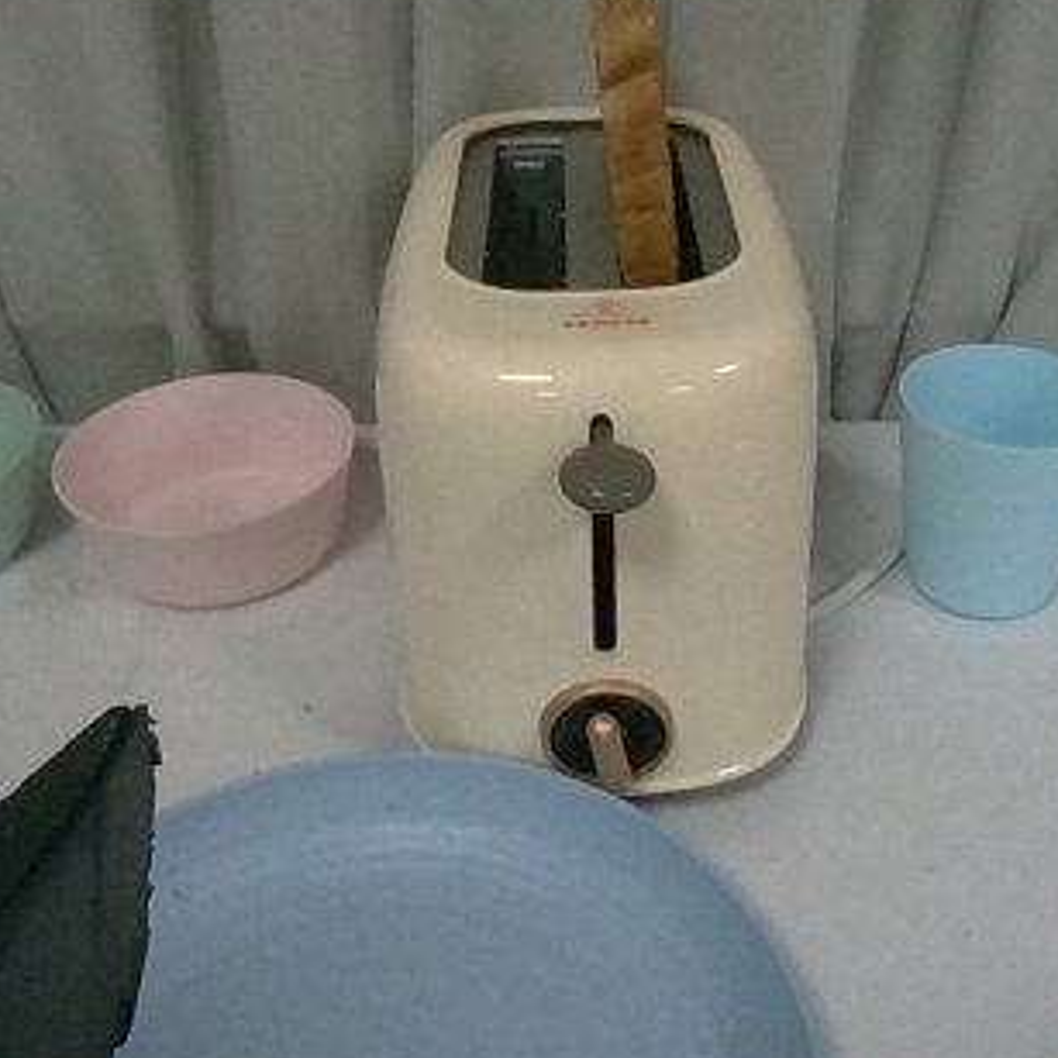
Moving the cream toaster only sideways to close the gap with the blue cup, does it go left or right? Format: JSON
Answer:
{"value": "right"}
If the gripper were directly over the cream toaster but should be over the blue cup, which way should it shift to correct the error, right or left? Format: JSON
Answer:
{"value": "right"}
